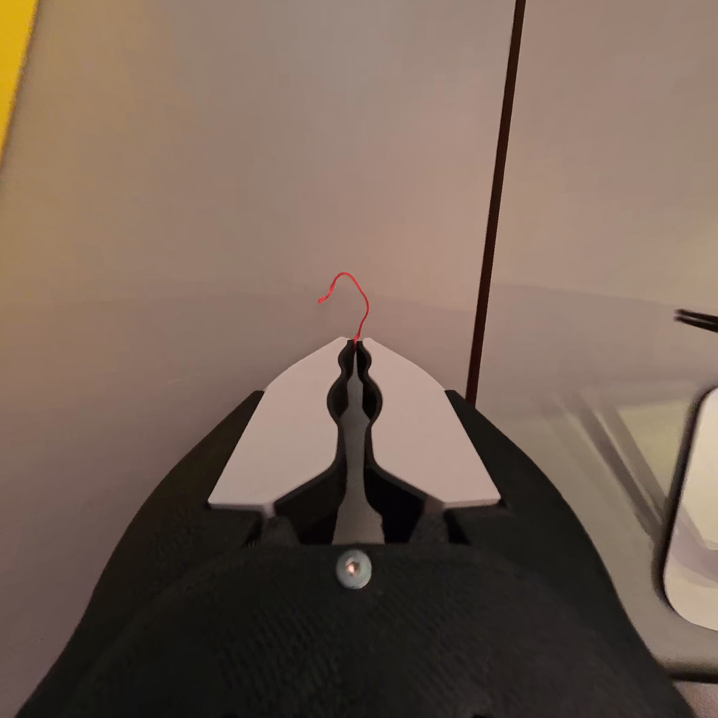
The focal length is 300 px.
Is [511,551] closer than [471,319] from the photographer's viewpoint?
Yes

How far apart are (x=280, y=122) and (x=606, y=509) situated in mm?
321

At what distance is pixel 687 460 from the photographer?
214mm

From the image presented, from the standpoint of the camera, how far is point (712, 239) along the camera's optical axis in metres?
0.222

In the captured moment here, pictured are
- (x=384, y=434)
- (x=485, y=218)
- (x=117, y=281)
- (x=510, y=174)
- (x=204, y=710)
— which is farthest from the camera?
(x=510, y=174)

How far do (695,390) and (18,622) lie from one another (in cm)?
42.3

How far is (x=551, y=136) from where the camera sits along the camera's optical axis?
21.2 cm

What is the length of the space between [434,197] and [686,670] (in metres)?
0.354

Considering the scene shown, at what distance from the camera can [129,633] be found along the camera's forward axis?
4.3 centimetres

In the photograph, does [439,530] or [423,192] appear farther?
[423,192]

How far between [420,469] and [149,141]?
0.211 meters

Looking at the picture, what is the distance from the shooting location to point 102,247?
156mm

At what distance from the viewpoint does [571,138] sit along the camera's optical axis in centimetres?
21.4

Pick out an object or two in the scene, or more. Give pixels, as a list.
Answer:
- thin red thread (367,305)

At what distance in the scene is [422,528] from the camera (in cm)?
5.9

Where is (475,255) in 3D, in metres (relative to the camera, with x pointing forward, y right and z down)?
(0.175, 0.068, -0.060)

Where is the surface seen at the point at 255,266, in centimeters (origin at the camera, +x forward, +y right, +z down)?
(16.3, -5.6, -5.0)

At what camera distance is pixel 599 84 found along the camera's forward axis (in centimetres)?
21.8
